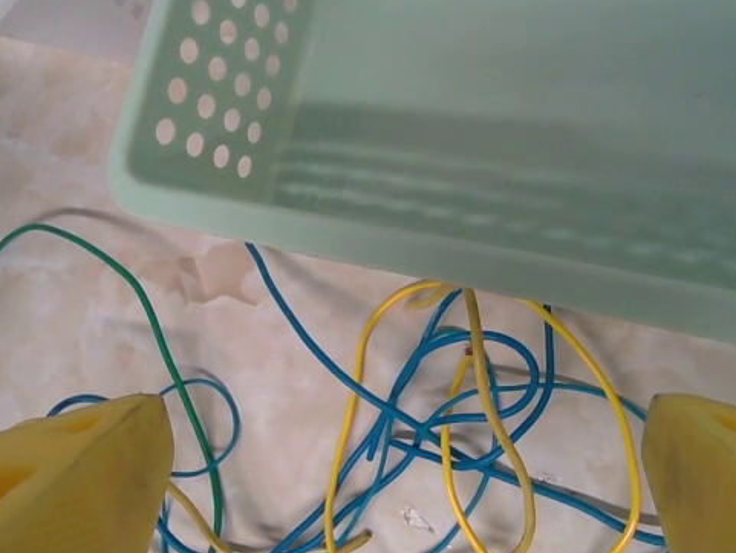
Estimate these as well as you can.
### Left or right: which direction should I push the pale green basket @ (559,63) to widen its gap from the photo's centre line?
right

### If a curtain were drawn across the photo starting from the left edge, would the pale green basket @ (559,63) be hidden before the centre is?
no

